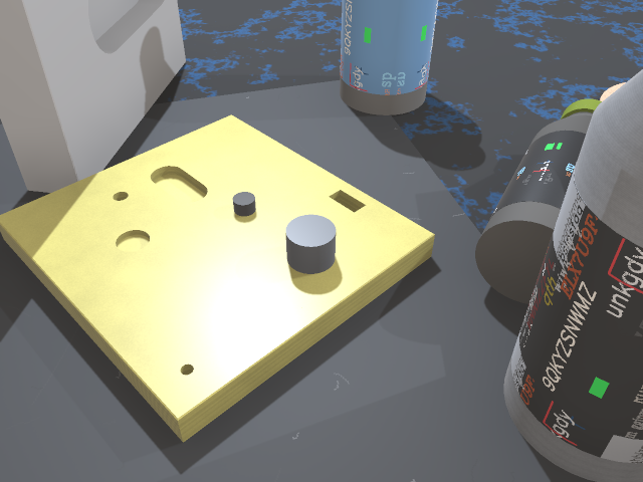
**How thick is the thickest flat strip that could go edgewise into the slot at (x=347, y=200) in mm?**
9 mm.

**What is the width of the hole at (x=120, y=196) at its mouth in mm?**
8 mm.

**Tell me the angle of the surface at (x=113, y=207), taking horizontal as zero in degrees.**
0°.

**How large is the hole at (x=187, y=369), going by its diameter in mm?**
5 mm.

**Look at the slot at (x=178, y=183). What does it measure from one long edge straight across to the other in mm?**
18 mm.

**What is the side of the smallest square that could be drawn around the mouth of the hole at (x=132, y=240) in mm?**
16 mm.

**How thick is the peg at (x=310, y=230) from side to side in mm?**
22 mm.

